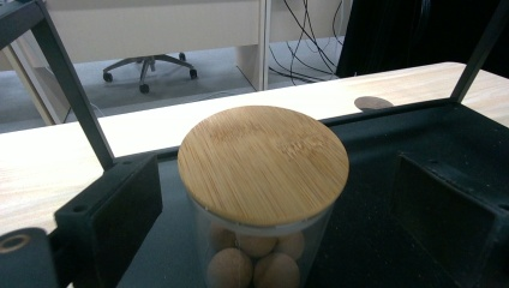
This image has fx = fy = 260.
* **gripper opening for the wooden lid at pixel 264,159:** 6.5 cm
